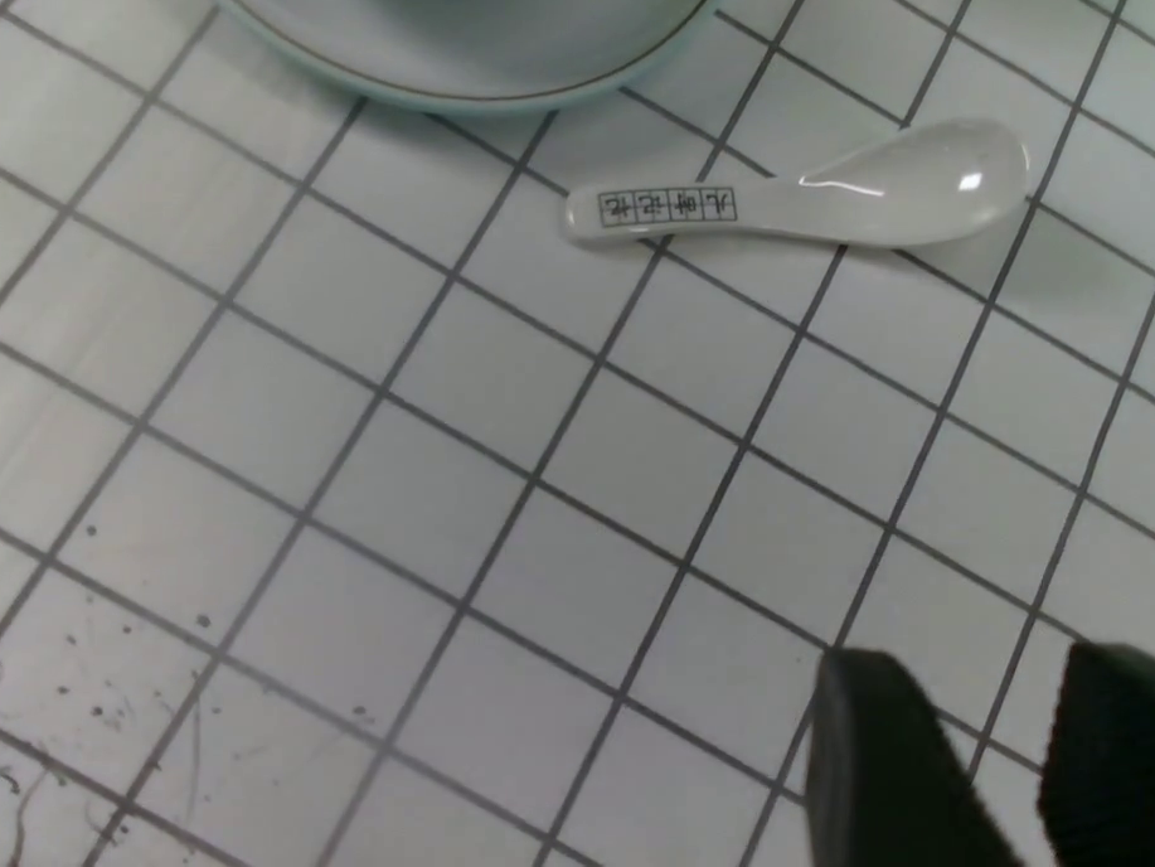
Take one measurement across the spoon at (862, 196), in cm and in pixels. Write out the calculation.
Real size ≈ 11.7 cm
Endpoints: (629, 239), (1028, 166)
Size in pixels = sqrt((1028 - 629)^2 + (239 - 166)^2) = 406 px
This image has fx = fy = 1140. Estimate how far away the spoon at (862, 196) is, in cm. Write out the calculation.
Depth = focal length * real size / size in pixels = 1140 * 11.7 / 406 = 32.9 cm
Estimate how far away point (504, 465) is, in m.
0.313
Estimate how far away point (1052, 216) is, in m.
0.366
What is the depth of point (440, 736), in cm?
29.3
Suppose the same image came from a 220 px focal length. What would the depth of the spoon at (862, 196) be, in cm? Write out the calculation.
Depth = focal length * real size / size in pixels = 220 * 11.7 / 406 = 6.3 cm
